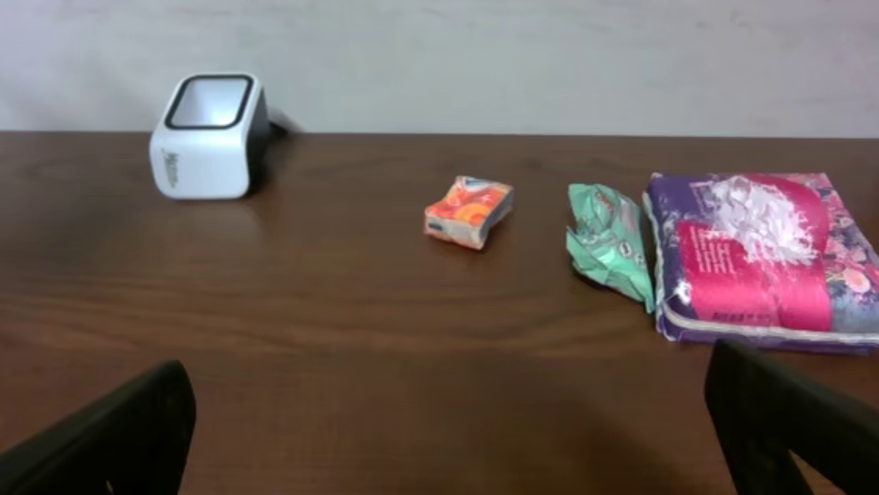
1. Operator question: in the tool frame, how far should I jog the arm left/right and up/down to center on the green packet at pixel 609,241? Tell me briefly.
Shift 12.1 cm to the right and 9.8 cm down.
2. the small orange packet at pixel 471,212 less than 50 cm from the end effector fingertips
Yep
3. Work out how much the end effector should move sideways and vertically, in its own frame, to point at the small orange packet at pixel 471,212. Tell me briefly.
It's 2.6 cm to the right and 9.9 cm down.
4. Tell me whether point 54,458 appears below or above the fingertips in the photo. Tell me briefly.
Point 54,458 appears below the fingertips in the photo.
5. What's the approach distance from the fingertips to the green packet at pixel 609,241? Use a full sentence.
Projected onto the approach axis, the distance from the fingertips to the green packet at pixel 609,241 comes to 24.7 cm.
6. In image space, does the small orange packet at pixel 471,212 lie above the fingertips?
Yep.
